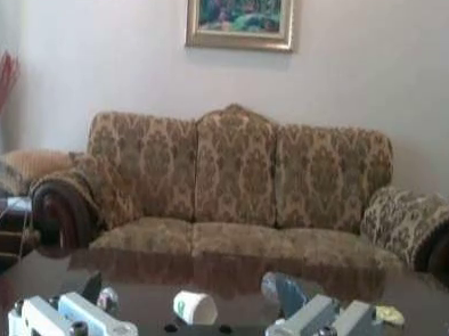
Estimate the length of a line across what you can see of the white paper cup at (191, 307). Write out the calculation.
Physical size ≈ 11.6 cm
Edge pixels: (173, 307), (215, 307)
Apparent size = 215 - 173 = 42 px
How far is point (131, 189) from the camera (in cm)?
251.5
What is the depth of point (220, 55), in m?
2.825
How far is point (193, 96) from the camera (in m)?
2.843
